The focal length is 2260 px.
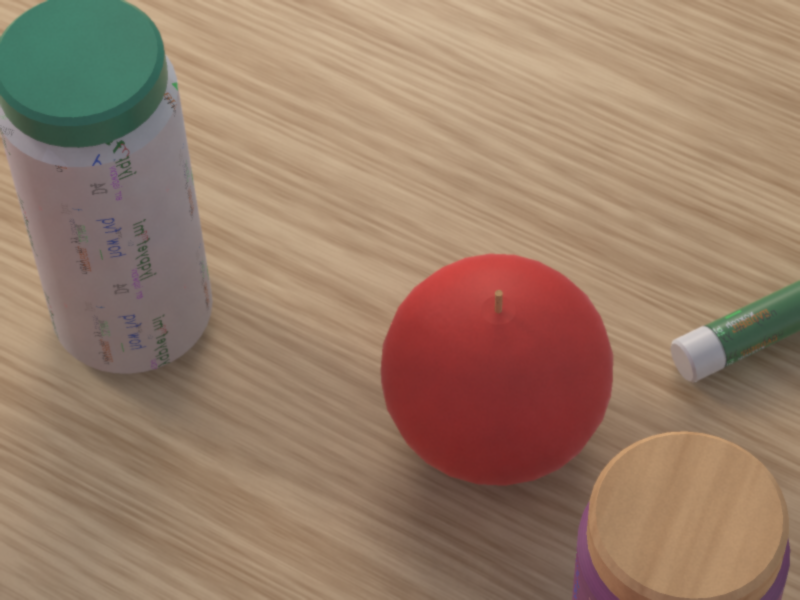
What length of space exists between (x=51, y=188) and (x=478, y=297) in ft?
0.480

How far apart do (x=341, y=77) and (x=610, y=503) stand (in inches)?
12.26

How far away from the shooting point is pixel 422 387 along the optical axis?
755 mm

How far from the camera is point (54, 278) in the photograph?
786mm

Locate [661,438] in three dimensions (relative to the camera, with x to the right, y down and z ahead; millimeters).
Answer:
(76, 41, 660)

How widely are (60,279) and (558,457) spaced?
18.3 centimetres

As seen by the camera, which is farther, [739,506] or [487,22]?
[487,22]

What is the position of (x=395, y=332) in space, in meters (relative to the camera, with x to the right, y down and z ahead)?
(-0.002, 0.011, 0.772)

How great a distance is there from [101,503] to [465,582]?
13.3cm

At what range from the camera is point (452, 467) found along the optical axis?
0.768 metres

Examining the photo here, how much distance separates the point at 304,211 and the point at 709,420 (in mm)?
177

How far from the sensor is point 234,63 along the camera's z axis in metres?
0.914

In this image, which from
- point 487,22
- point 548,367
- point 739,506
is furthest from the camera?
point 487,22

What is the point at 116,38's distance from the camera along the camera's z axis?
72.6 centimetres

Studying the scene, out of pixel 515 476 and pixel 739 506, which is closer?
pixel 739 506

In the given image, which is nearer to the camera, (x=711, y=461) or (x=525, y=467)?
(x=711, y=461)

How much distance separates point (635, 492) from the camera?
0.650m

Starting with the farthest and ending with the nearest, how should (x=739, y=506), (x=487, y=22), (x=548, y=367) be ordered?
(x=487, y=22), (x=548, y=367), (x=739, y=506)

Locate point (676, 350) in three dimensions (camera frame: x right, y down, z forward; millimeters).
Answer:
(100, 18, 819)

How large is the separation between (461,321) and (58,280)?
5.65 inches

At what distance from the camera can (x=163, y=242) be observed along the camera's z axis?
77.1 cm

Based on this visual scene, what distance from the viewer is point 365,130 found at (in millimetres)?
893

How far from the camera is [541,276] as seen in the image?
768 millimetres
